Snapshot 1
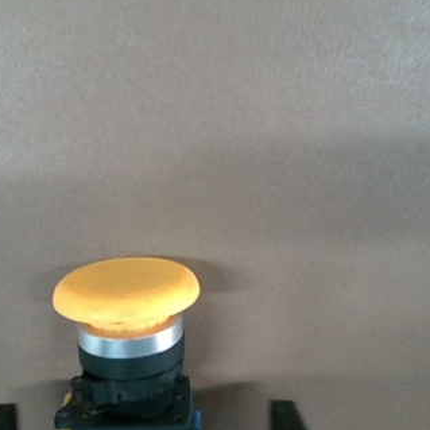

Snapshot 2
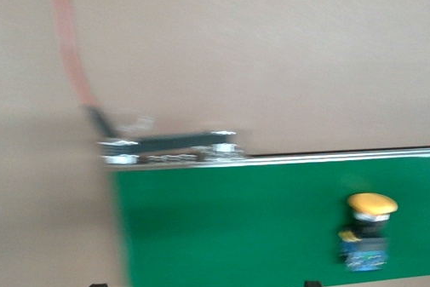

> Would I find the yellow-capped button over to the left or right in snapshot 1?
left
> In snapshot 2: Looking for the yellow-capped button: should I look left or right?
right
